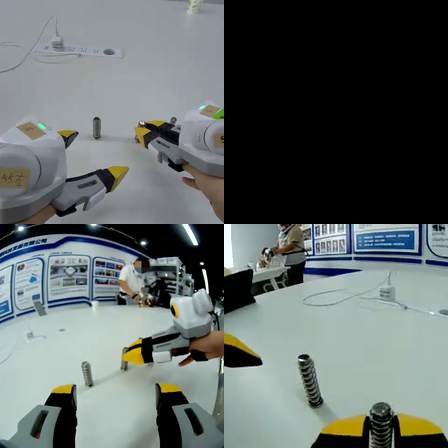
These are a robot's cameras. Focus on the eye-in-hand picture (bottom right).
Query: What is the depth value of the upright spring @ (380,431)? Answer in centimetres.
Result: 10.9 centimetres.
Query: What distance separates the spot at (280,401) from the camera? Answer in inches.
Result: 8.0 inches.
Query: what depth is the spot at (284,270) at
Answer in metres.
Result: 2.192 metres.
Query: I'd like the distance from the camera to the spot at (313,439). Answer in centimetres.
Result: 15.3 centimetres.
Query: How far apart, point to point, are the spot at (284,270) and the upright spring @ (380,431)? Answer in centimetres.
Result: 234.8 centimetres.
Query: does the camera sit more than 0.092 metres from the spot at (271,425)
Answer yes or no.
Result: Yes.
